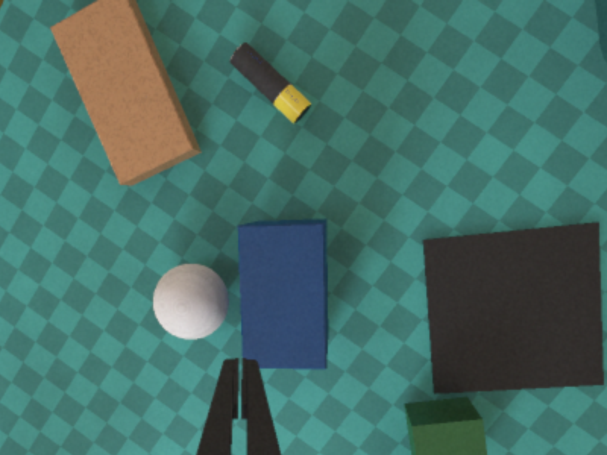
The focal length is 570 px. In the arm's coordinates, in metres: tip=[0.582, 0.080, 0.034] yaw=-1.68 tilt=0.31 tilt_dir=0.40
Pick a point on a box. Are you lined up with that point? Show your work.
Box: pixel (284, 293)
Spot straight below the gripper: (283, 292)
Offset right in the image: about 0.000 m
Offset up in the image: about -0.001 m
Image right, in the arm's axes = (cos(yaw), sin(yaw)) = (cos(-1.68), sin(-1.68)) = (-0.109, -0.994)
Image up, in the arm's axes = (-sin(yaw), cos(yaw)) = (0.994, -0.109)
Move = offset right * image right + offset up * image up = 0.000 * (-0.109, -0.994) + (-0.001) * (0.994, -0.109) = (-0.001, 0.000) m
Target = tip + move = (0.582, 0.080) + (-0.001, 0.000) = (0.581, 0.080) m
Length of the move = sqrt((-0.001)^2 + 0.000^2) = 0.001 m
Lined up (within 0.02 m)? 0.001 < 0.02, so yes
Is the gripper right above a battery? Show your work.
Battery: pixel (270, 82)
Spot straight below the gripper: (283, 292)
Offset right in the image: about -0.015 m
Offset up in the image: about 0.106 m
Image right, in the arm's axes = (cos(yaw), sin(yaw)) = (cos(-1.68), sin(-1.68)) = (-0.109, -0.994)
Image up, in the arm's axes = (-sin(yaw), cos(yaw)) = (0.994, -0.109)
Move = offset right * image right + offset up * image up = -0.015 * (-0.109, -0.994) + 0.106 * (0.994, -0.109) = (0.107, 0.003) m
Target = tip + move = (0.582, 0.080) + (0.107, 0.003) = (0.689, 0.083) m
Length of the move = sqrt(0.107^2 + 0.003^2) = 0.107 m
Lined up (within 0.02 m)? 0.107 >= 0.02, so no
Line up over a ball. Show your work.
Ball: pixel (190, 301)
Spot straight below the gripper: (283, 292)
Offset right in the image: about -0.053 m
Offset up in the image: about -0.012 m
Image right, in the arm's axes = (cos(yaw), sin(yaw)) = (cos(-1.68), sin(-1.68)) = (-0.109, -0.994)
Image up, in the arm's axes = (-sin(yaw), cos(yaw)) = (0.994, -0.109)
Move = offset right * image right + offset up * image up = -0.053 * (-0.109, -0.994) + (-0.012) * (0.994, -0.109) = (-0.006, 0.054) m
Target = tip + move = (0.582, 0.080) + (-0.006, 0.054) = (0.576, 0.134) m
Length of the move = sqrt((-0.006)^2 + 0.054^2) = 0.054 m
Lined up already (within 0.02 m)? 0.054 >= 0.02, so no
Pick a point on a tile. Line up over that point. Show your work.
Tile: pixel (515, 310)
Spot straight below the gripper: (283, 292)
Offset right in the image: about 0.123 m
Offset up in the image: about -0.017 m
Image right, in the arm's axes = (cos(yaw), sin(yaw)) = (cos(-1.68), sin(-1.68)) = (-0.109, -0.994)
Image up, in the arm's axes = (-sin(yaw), cos(yaw)) = (0.994, -0.109)
Move = offset right * image right + offset up * image up = 0.123 * (-0.109, -0.994) + (-0.017) * (0.994, -0.109) = (-0.030, -0.120) m
Target = tip + move = (0.582, 0.080) + (-0.030, -0.120) = (0.552, -0.040) m
Length of the move = sqrt((-0.030)^2 + (-0.120)^2) = 0.124 m
Lined up already (within 0.02 m)? 0.124 >= 0.02, so no
